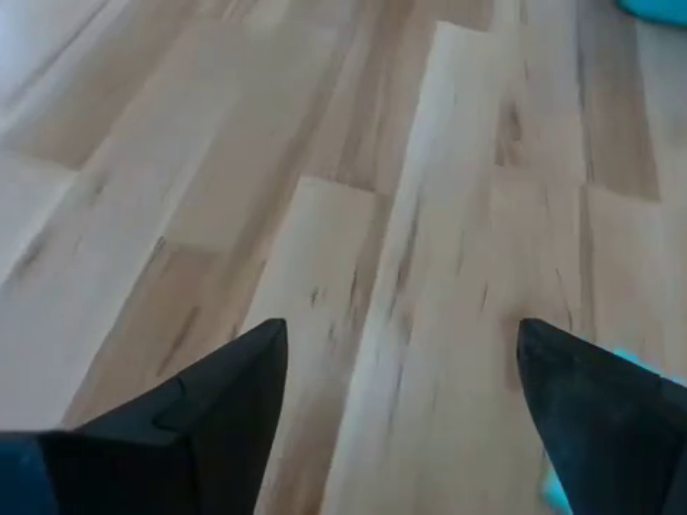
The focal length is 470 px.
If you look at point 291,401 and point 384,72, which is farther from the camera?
point 384,72

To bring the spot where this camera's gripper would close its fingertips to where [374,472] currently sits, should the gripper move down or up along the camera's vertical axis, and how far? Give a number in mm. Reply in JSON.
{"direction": "down", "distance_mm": 52}

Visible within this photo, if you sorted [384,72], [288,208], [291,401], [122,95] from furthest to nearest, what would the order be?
[384,72], [122,95], [288,208], [291,401]

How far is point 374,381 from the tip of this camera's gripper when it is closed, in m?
0.07

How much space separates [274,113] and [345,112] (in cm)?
3.5

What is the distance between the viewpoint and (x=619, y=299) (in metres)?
0.20

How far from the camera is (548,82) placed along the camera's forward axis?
0.26 m

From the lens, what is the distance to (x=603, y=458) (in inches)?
2.86

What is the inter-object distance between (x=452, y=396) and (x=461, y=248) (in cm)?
6.5

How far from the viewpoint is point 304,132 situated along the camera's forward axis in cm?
22.5

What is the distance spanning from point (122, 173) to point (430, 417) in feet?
0.53

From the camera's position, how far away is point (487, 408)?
0.17 meters

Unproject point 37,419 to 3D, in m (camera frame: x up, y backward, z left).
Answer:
(-0.052, -0.152, 0.098)

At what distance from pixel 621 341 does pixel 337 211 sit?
131mm

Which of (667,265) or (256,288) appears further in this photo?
(667,265)

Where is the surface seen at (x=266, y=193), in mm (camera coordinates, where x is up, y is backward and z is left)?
(28, -205, 33)

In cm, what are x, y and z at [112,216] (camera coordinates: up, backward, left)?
(1.6, -19.2, 9.3)

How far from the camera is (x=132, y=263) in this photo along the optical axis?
0.598 ft

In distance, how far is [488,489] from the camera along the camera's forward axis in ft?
0.50

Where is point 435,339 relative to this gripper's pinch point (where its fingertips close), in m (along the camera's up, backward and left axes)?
(-0.012, -0.070, -0.021)

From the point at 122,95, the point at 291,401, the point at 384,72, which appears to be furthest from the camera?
the point at 384,72

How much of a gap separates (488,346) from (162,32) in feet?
0.75

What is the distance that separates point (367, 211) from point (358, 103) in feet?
0.22

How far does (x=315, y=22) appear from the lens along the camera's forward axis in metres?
0.27

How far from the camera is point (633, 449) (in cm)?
6.6

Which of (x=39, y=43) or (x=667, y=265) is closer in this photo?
(x=667, y=265)

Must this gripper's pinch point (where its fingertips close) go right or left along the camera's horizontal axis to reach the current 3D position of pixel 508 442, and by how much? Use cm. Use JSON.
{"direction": "right", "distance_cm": 4.4}
